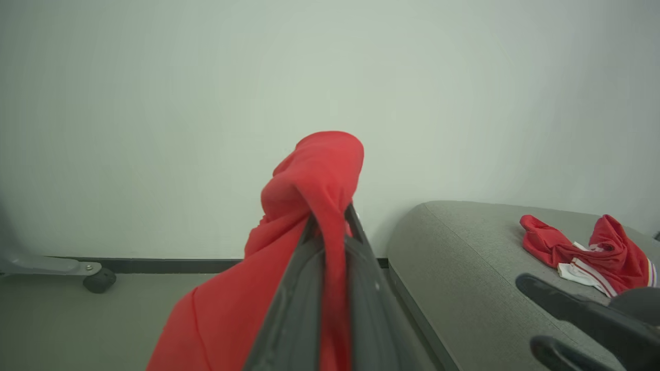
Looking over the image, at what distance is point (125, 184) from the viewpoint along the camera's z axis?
21.65 inches

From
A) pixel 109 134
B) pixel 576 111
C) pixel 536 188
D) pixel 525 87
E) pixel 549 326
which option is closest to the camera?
pixel 549 326

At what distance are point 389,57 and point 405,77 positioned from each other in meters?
0.06

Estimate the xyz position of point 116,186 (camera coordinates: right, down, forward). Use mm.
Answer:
(-490, -22, 547)

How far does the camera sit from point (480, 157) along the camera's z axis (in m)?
0.77

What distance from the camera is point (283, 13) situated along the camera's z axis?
482 millimetres

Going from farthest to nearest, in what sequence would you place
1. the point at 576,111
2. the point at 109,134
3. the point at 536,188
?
the point at 536,188, the point at 576,111, the point at 109,134

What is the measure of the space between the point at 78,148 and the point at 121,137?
91 millimetres

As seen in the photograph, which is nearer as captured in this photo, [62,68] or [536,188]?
[62,68]

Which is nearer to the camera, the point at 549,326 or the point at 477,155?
the point at 549,326

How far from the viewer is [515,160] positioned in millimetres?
818

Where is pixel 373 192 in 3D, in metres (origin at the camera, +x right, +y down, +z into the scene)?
(0.123, -0.011, 0.737)

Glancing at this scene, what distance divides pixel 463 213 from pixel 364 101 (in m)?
0.40

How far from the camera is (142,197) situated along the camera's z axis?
572 mm

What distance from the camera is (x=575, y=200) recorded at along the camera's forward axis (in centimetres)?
102.5

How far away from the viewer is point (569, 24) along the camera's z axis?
638 mm

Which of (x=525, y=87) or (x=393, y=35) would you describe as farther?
(x=525, y=87)

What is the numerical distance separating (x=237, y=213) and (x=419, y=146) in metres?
0.54

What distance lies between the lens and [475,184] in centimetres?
82.2

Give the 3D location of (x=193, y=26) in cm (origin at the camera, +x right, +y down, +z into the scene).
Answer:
(-26.2, -32.3, 45.5)

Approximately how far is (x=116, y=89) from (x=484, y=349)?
87.7cm

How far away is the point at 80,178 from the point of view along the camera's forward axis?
1.695 ft

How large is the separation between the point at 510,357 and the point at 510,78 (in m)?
0.69
